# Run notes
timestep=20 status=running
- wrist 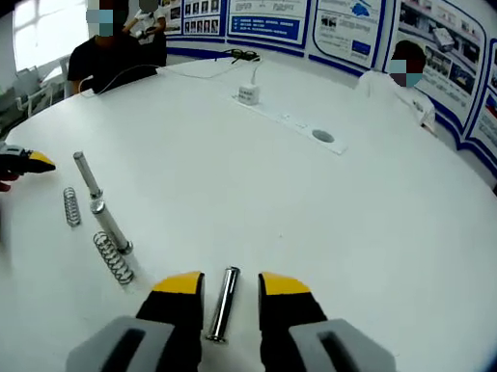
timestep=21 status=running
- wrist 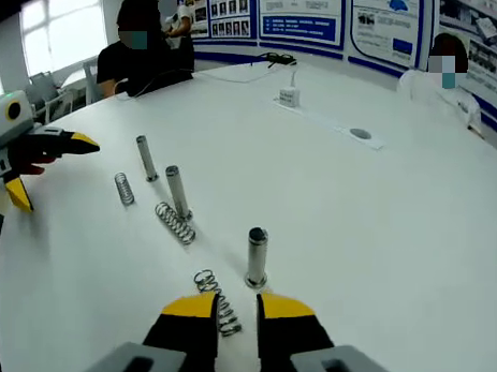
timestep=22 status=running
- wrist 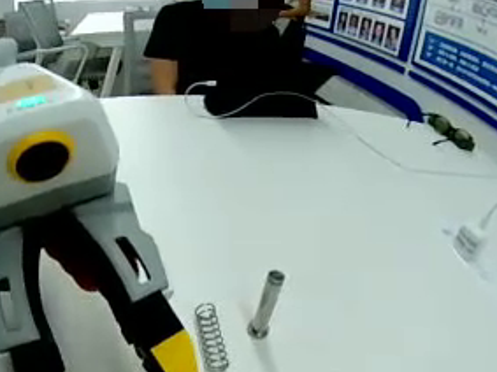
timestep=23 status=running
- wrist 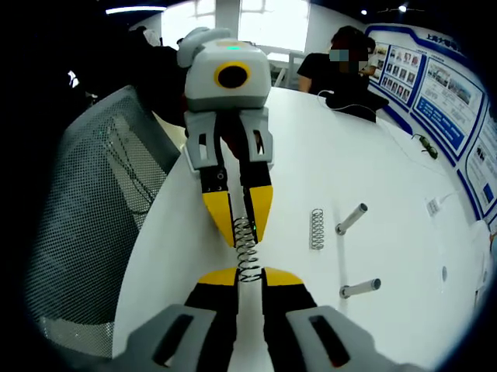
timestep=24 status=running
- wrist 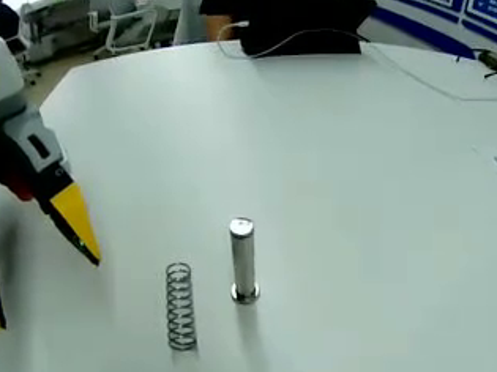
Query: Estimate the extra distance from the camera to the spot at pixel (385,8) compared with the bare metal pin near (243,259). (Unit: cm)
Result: about 288.5 centimetres
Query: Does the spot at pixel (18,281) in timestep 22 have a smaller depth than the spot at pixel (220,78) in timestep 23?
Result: nope
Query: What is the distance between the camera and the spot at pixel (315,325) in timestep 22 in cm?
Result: about 27.5 centimetres
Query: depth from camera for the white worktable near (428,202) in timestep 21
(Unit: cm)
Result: about 22.6 centimetres
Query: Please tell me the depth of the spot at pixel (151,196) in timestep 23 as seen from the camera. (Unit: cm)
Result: about 22.9 centimetres
